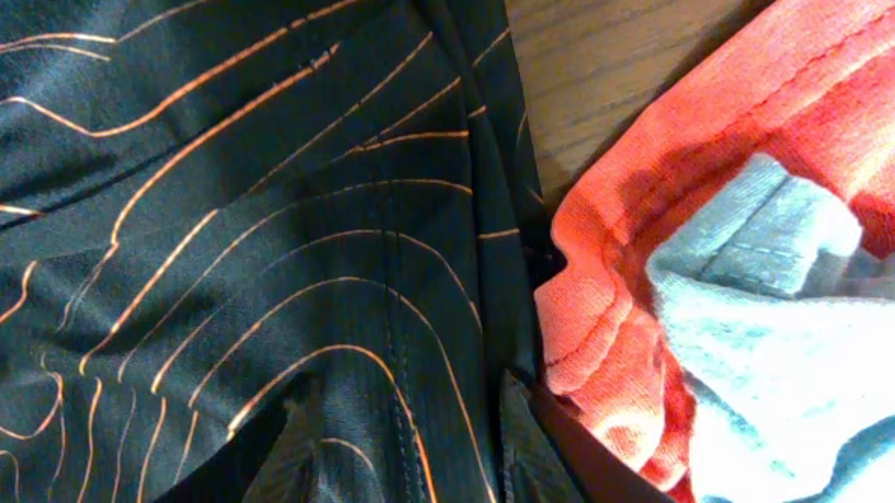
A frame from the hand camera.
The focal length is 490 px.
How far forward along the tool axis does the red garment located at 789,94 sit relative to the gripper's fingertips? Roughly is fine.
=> Approx. 2 cm
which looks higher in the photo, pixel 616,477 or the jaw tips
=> The jaw tips
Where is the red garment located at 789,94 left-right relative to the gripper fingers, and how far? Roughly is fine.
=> Right: 7 cm
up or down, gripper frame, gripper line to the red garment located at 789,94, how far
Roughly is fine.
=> Up: 6 cm
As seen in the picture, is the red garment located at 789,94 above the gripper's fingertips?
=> Yes
